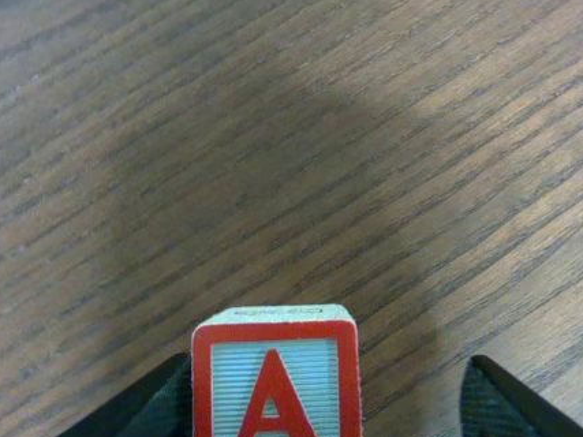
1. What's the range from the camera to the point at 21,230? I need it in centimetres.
About 11.4 centimetres
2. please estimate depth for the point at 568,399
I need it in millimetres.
About 105 millimetres
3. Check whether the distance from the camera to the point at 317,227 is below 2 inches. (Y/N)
N
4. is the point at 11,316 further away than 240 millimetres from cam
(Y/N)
N
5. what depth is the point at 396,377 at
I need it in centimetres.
About 10.7 centimetres
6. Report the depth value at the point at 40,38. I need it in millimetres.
About 118 millimetres
